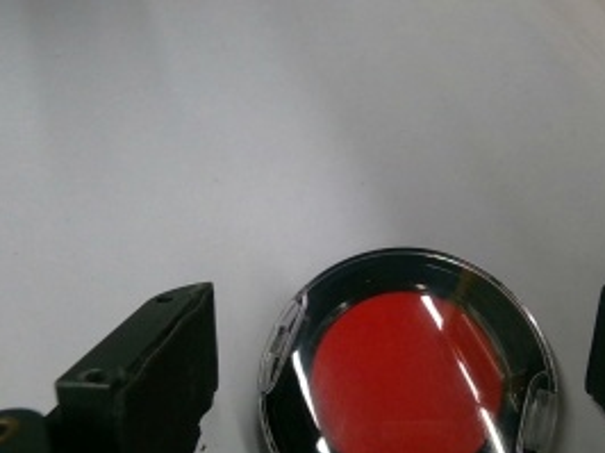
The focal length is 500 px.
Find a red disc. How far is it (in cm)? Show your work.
Position in the image: (405, 379)
Opposite edges: (312, 386), (501, 386)
Span in the image = 501 - 312 = 189 px
Physical span ≈ 3.9 cm
Depth = focal length * physical span / span in the image = 500 * 3.9 / 189 = 10.3 cm
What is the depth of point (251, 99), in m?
0.154
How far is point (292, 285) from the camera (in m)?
0.125
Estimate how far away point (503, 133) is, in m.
0.141
